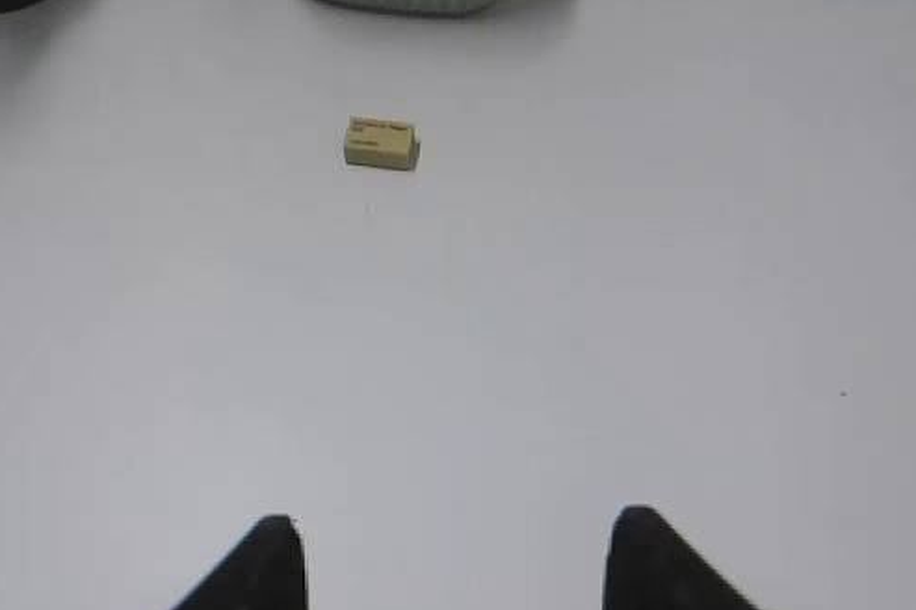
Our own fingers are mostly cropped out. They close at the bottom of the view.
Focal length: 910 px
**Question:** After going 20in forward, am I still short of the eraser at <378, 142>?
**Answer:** nope

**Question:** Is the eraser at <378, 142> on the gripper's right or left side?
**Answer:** left

